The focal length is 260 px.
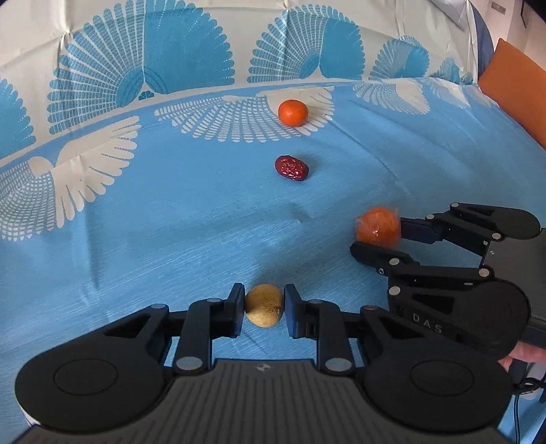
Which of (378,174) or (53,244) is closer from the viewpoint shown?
(53,244)

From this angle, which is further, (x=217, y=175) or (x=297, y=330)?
(x=217, y=175)

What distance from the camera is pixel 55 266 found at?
16.7 cm

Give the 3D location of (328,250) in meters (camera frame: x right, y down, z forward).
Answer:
(0.050, 0.018, 0.198)

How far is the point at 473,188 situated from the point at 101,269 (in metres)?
0.438

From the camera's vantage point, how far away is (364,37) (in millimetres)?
382

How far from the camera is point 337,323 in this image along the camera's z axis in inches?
3.28

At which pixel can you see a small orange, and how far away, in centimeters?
[292, 113], 28.6 centimeters

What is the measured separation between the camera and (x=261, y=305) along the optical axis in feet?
0.450

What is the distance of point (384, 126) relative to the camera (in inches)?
12.79

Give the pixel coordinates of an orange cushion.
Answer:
(515,88)

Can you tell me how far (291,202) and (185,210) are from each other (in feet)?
0.307

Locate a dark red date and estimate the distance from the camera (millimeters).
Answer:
[291,167], 235 millimeters

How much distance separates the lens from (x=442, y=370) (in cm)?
4.8

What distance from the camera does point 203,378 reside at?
54mm

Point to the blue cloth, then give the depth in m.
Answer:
[170,221], 0.205 m

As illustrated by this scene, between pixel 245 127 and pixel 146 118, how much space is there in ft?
0.446

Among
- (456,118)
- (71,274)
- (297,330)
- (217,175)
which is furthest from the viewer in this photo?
(456,118)

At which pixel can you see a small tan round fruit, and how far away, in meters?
[263, 311], 0.137 meters

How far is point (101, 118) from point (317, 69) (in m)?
0.368

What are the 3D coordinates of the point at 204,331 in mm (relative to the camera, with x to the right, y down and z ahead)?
(-21, 34, 78)

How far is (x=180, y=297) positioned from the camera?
16.8cm
